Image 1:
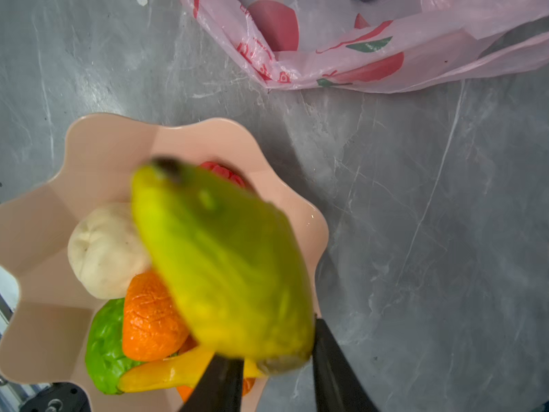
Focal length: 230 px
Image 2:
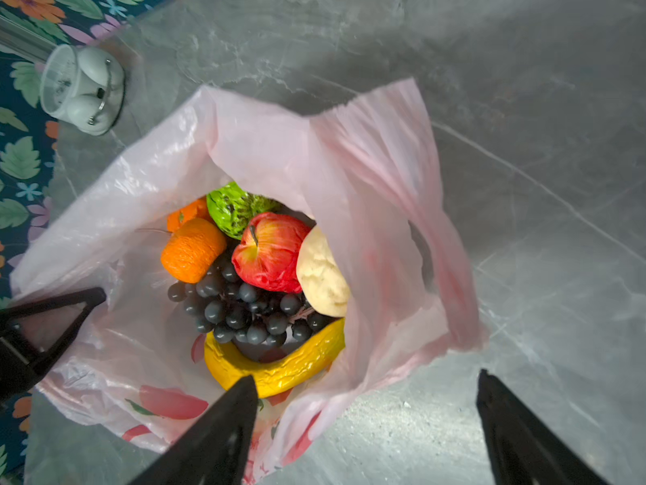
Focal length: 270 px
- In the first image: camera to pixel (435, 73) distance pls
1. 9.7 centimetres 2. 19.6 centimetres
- 2.
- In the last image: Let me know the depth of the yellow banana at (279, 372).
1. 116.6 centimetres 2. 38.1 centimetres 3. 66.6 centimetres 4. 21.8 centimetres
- 4.
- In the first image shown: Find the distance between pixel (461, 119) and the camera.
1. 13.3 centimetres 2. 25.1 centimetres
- 2.
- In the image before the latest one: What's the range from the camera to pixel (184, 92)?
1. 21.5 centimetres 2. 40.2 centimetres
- 1.
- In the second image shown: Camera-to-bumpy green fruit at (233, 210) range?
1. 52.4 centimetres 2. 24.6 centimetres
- 2.
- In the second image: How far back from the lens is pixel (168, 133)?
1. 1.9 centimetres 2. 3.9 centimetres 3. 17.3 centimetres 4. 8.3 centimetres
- 3.
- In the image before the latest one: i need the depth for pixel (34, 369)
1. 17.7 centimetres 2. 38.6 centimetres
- 1.
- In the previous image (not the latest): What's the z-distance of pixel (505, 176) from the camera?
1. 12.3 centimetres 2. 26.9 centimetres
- 2.
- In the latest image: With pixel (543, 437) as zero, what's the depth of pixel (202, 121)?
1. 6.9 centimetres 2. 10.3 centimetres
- 2.
